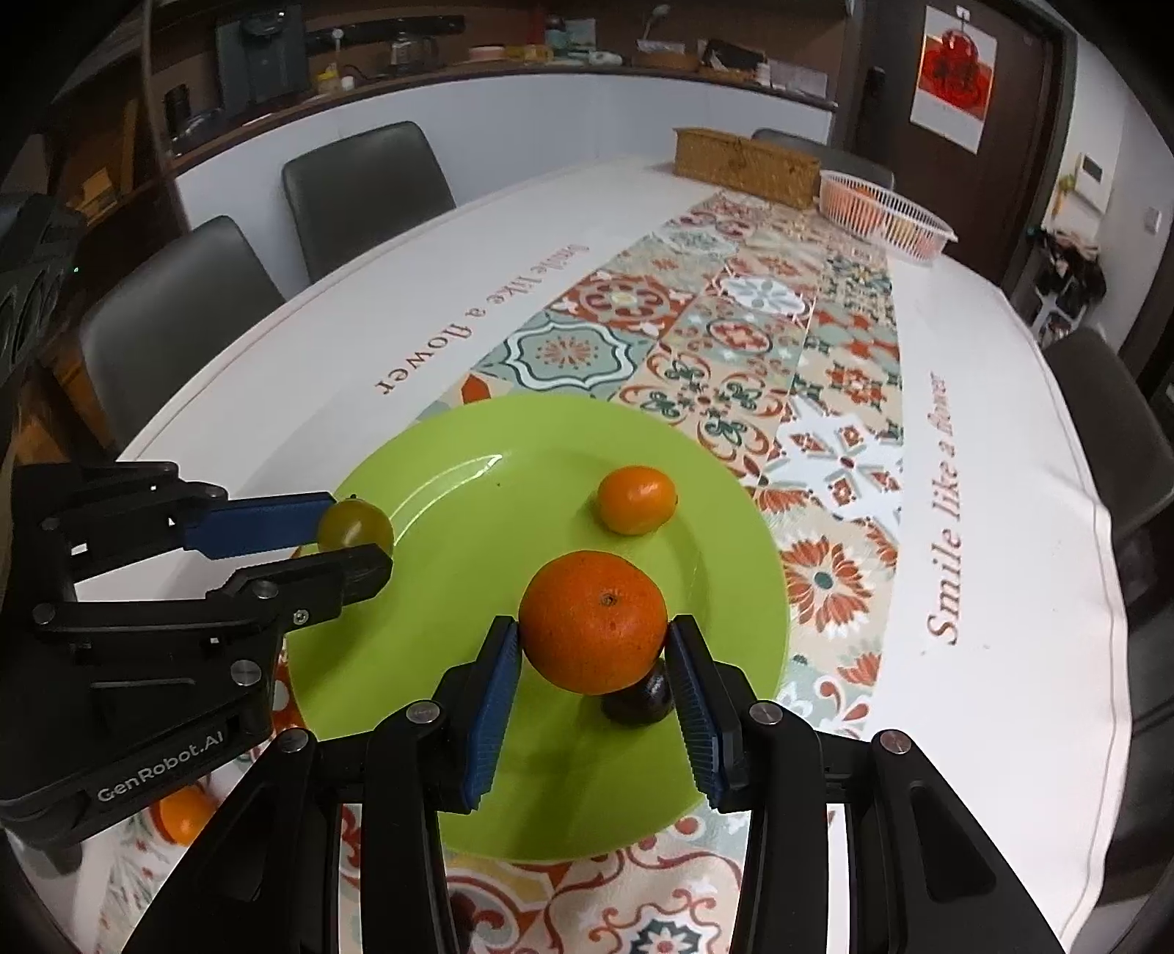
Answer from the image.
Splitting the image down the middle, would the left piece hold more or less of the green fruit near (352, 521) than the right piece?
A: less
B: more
B
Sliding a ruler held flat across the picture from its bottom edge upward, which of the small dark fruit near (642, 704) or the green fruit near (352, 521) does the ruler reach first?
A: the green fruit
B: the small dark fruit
B
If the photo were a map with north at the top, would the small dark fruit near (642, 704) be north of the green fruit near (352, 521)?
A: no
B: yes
A
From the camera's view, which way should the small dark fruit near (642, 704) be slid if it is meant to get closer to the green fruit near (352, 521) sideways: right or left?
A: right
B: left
B
